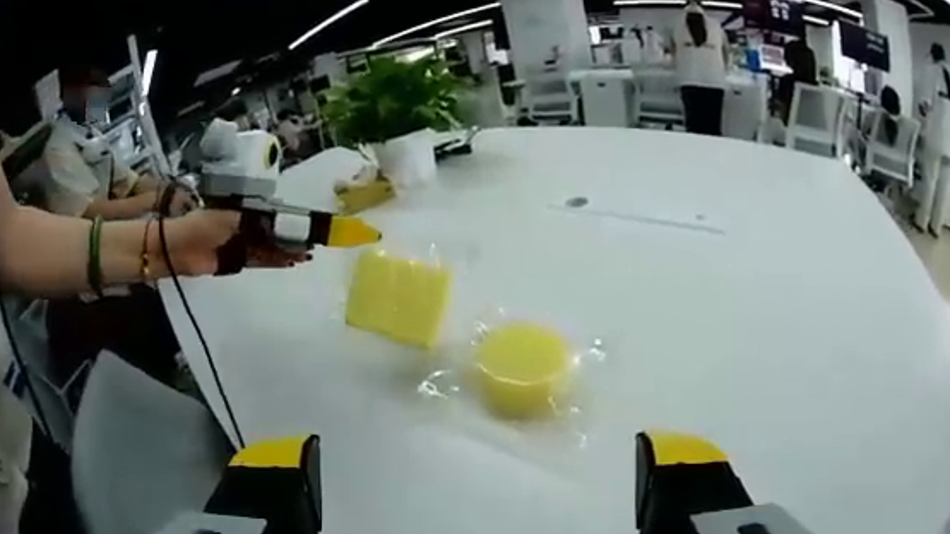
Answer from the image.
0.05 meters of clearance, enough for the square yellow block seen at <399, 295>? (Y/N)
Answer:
N
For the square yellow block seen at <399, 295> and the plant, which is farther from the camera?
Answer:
the plant
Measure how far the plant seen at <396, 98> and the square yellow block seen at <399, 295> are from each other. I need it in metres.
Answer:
0.577 meters
